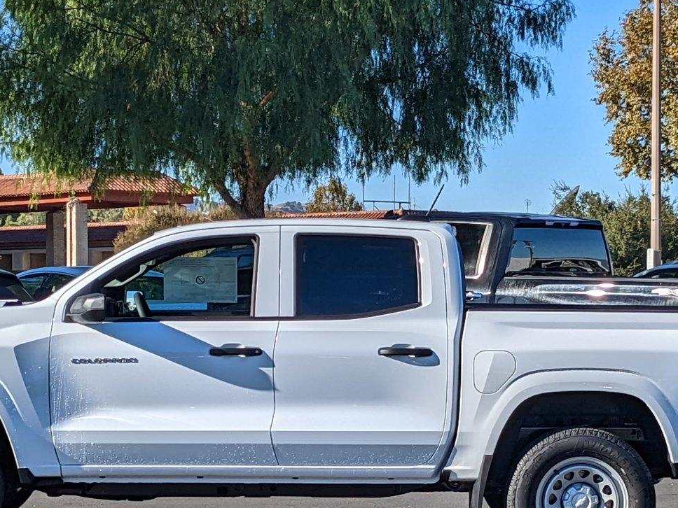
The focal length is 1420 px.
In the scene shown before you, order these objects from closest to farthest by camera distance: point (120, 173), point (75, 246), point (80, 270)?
1. point (80, 270)
2. point (120, 173)
3. point (75, 246)

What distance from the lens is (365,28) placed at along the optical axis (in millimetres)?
26963

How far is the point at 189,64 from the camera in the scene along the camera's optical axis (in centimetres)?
2755

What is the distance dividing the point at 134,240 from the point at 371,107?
86.7 feet

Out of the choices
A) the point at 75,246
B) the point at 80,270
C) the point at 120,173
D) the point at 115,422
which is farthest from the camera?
the point at 75,246

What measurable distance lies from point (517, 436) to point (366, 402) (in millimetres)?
944

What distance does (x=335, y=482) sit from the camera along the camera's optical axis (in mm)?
7956

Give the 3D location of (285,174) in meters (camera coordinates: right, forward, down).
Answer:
(-1.11, 29.53, -1.64)

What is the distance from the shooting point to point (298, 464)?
25.9ft

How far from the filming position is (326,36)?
27.0m

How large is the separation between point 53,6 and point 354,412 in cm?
2171

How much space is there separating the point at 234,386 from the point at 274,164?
68.0 ft

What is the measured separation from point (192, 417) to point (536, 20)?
2360 cm

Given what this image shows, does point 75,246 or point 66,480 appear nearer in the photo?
point 66,480

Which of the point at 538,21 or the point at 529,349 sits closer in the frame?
the point at 529,349

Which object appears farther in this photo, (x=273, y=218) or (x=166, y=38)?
(x=166, y=38)

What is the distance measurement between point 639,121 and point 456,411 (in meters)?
43.8

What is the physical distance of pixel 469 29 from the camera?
2915 cm

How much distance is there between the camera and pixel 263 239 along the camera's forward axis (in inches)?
324

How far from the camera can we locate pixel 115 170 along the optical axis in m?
29.2

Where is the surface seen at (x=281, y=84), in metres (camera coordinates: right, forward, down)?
(-1.08, 26.94, -3.19)

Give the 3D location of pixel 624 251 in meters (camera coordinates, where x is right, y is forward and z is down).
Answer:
(8.79, 44.26, -0.07)

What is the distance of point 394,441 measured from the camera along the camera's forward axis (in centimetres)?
788
